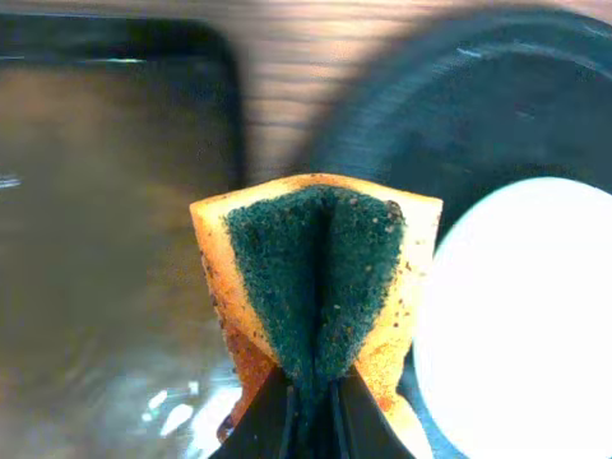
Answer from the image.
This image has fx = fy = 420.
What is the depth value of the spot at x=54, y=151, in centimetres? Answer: 20.4 cm
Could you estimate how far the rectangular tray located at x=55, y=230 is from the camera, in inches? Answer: 8.1 in
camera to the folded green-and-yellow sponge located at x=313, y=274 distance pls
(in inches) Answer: 2.9 in
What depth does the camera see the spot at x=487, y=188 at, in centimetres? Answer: 26.2 cm
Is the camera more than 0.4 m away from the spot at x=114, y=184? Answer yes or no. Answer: no
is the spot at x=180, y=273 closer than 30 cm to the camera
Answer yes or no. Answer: yes
